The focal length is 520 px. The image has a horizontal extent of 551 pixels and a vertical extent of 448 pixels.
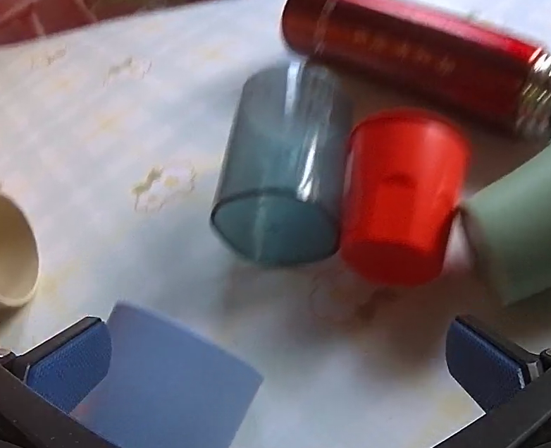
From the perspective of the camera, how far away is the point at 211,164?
0.348 meters

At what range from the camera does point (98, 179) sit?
0.363 meters

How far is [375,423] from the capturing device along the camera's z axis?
223 millimetres

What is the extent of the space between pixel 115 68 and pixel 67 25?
0.549 meters

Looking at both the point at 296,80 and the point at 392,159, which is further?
the point at 296,80

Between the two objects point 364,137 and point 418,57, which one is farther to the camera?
point 418,57

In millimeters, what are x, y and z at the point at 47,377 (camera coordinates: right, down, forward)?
(-47, 32, 100)

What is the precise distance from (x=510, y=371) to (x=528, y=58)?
0.750ft

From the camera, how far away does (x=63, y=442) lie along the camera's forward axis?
0.065 m

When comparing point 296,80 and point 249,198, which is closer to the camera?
point 249,198

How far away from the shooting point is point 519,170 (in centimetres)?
22.4

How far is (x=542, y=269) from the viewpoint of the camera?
0.208 m

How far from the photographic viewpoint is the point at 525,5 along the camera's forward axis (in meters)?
0.395

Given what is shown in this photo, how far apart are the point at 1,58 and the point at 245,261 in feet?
1.510

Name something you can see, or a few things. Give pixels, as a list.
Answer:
- blue cup (168, 392)

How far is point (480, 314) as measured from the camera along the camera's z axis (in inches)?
9.57

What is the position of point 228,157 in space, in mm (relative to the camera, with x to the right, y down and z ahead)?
(-24, -34, 272)

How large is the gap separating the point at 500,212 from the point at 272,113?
125 mm
